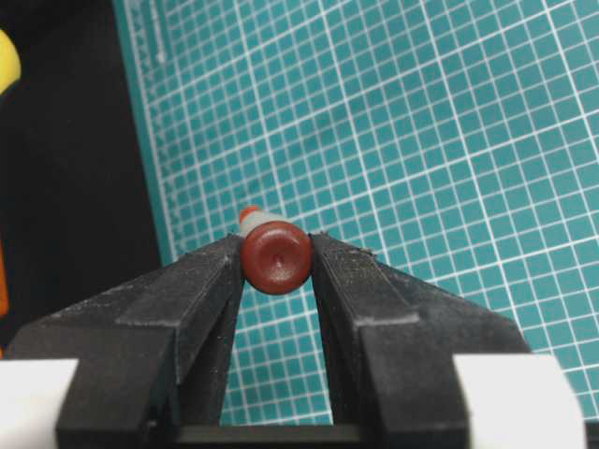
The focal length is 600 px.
Relative to the surface at (471, 53), how far back does the surface at (96, 287) sit? Give it in centimetres.
11.5
Relative to the surface at (574, 369), how far back does the surface at (276, 91) sit? Give it in centimetres.
8.9
Relative to the surface at (392, 376), how far back does the surface at (21, 279) sit? Give it in centimetres.
36.8
Could you tell me how far apart the surface at (392, 376) and the surface at (471, 53) really are? Give it in centimetres.
24.4
What's the distance from my viewpoint to the surface at (137, 226)? Give it in centimetres.
38.3
Straight-line distance, the surface at (137, 226) to the surface at (574, 369)? Give it in centimetres.
26.2
